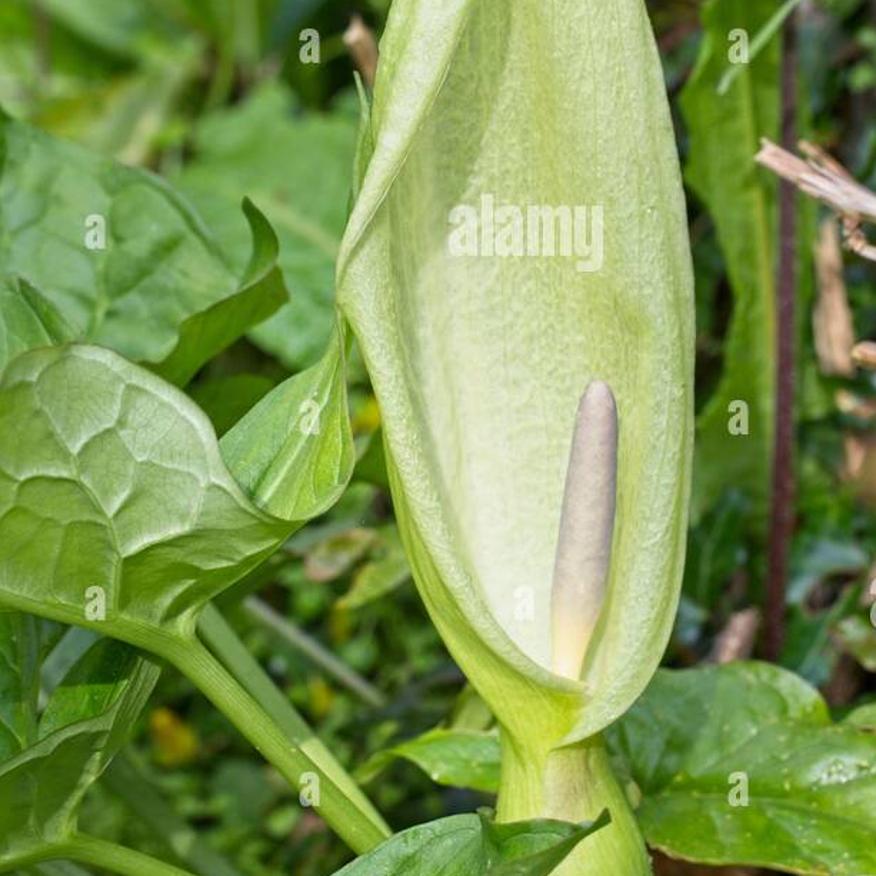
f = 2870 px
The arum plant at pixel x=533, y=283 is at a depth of 38.1cm.
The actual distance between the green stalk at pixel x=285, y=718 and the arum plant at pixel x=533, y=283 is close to 8.8cm.
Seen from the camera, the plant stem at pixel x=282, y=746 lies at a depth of 39.0cm.
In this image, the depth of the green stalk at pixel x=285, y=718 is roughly 42.8cm.
